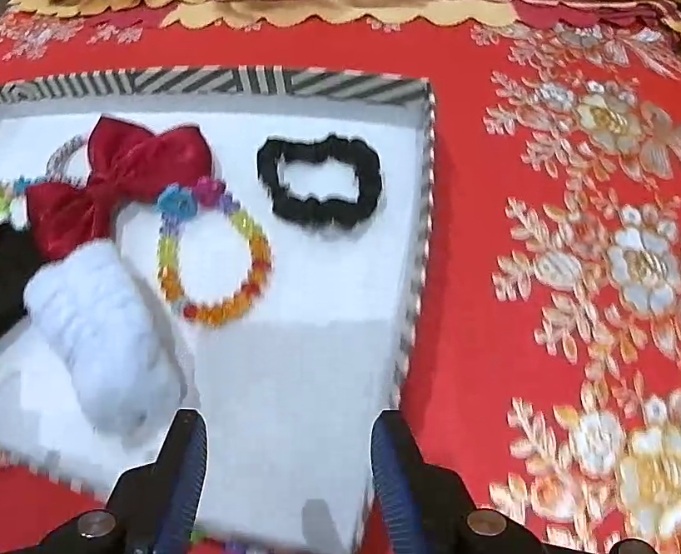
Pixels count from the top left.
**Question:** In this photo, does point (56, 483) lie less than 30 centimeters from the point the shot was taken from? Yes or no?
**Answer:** yes

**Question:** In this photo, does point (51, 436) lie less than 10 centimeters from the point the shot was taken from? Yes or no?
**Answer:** no

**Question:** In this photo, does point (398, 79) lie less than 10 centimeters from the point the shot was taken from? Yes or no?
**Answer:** no

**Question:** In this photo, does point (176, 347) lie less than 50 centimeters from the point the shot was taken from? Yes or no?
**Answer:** yes

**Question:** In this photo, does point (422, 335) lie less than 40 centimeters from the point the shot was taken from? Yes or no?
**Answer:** yes

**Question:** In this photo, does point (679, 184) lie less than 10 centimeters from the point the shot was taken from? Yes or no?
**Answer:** no

